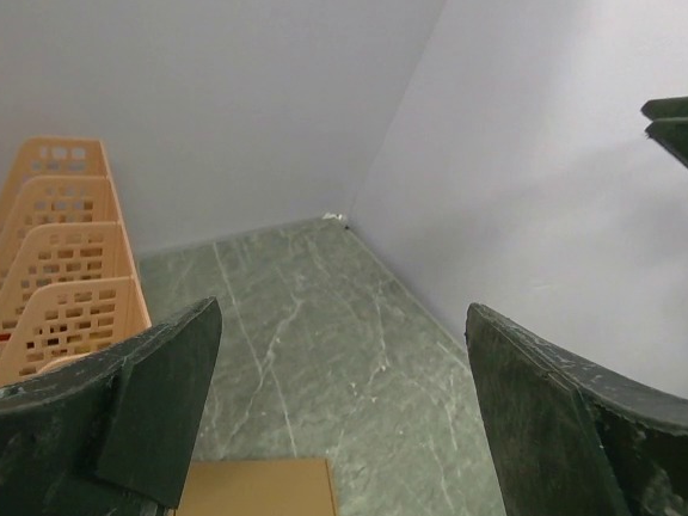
Let me know the depth of pixel [565, 184].
(1) 45cm (2) 78cm
(2)

In terms of distance to the camera, which is greater: pixel [389, 131] or pixel [40, 256]?
(1) pixel [389, 131] (2) pixel [40, 256]
(1)

Order pixel [667, 137] and pixel [79, 110] by distance to the camera: which is closest?
(1) pixel [79, 110] (2) pixel [667, 137]
(2)

Please report the distance between the lens and pixel [169, 300].
(1) 78cm (2) 40cm
(1)

